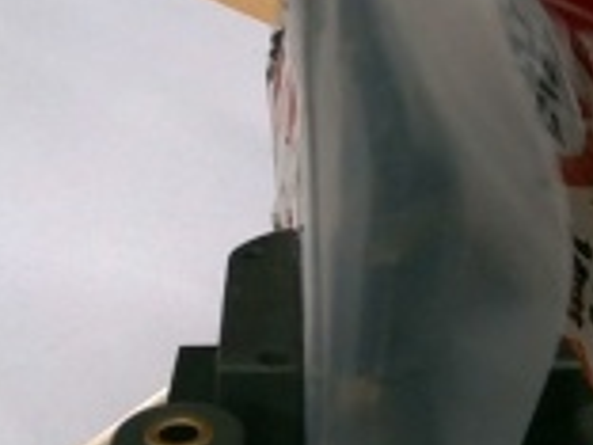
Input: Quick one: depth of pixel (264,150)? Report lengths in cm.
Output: 42.4 cm
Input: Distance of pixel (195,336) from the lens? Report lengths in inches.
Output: 12.8 in
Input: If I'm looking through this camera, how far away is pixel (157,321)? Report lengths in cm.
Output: 33.3 cm
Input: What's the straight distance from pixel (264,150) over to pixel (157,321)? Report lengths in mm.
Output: 125 mm
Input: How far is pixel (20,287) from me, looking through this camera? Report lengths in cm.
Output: 34.4 cm
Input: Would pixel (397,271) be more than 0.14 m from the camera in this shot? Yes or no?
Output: no
